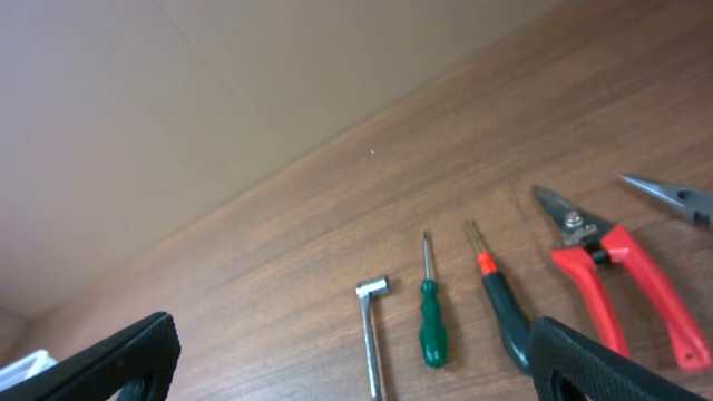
Query: left/right + up/down from the tool axis to the screwdriver @ column 431, row 334
Result: 5.7 cm to the right and 12.9 cm down
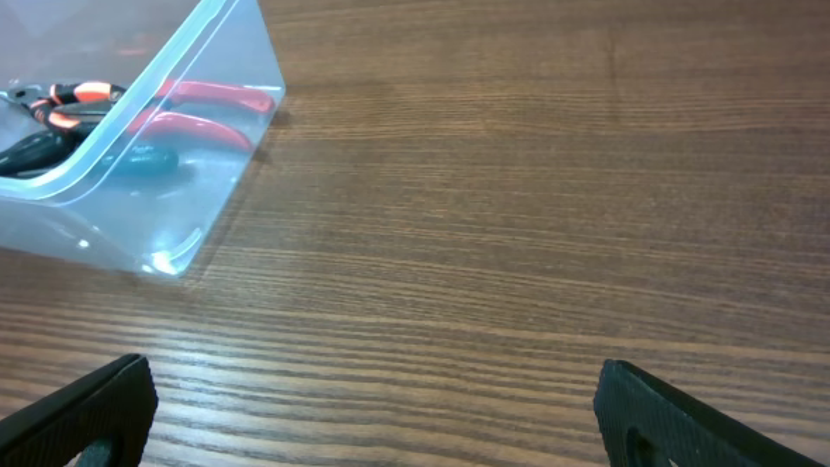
Query: left/right + up/down from the tool axis to the container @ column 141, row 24
Result: 17.6 cm to the left and 5.8 cm up
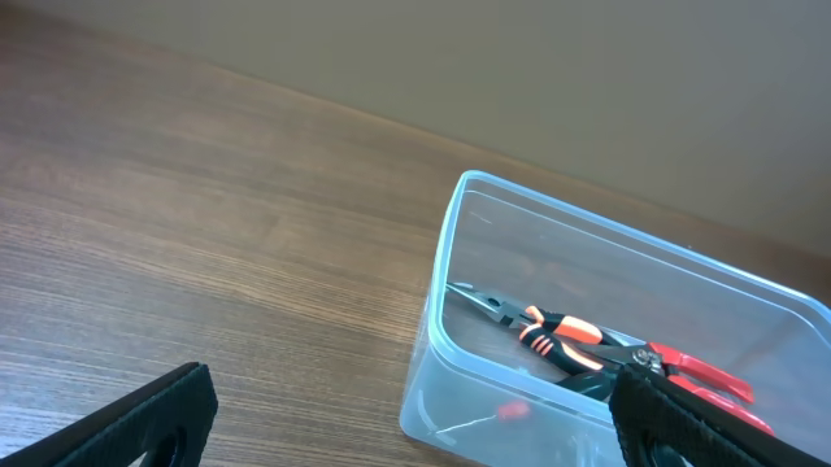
Query: left/right + up/down from the tool axis to the screwdriver
Result: 4.8 cm to the right and 9.4 cm down
